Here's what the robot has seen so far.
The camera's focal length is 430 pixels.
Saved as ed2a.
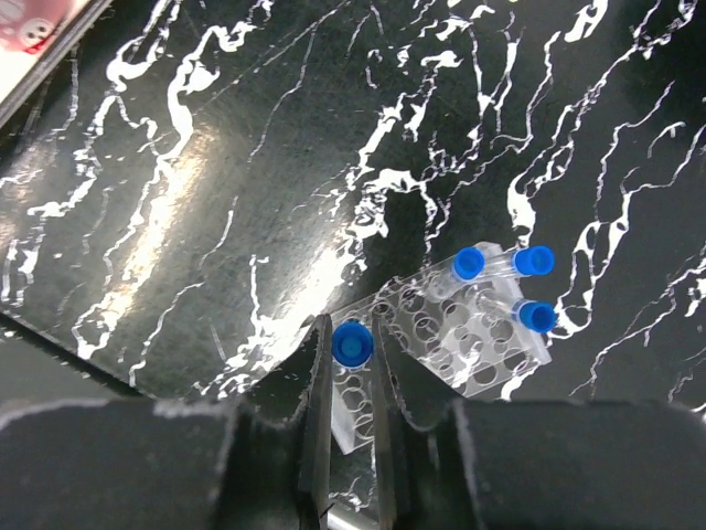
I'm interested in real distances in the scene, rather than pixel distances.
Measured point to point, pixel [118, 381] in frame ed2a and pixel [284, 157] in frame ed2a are 0.19 meters apart.
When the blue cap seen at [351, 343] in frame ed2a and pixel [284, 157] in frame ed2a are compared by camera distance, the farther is pixel [284, 157] in frame ed2a.
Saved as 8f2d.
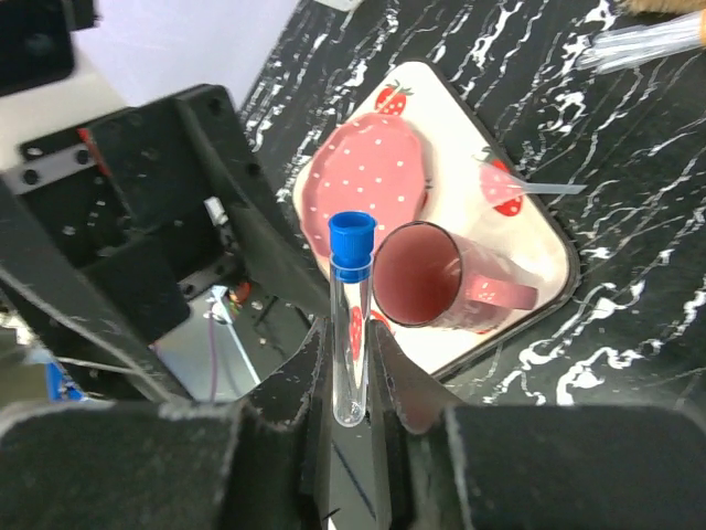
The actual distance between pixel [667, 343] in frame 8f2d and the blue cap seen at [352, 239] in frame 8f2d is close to 0.33 meters.
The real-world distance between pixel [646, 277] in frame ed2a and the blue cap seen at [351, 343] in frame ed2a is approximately 0.24 meters.
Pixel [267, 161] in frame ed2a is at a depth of 0.27 meters.
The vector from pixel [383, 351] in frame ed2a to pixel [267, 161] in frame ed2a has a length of 0.20 meters.
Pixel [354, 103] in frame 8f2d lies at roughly 0.60 meters from the camera.
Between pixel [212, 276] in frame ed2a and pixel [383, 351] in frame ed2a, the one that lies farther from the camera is pixel [212, 276] in frame ed2a.
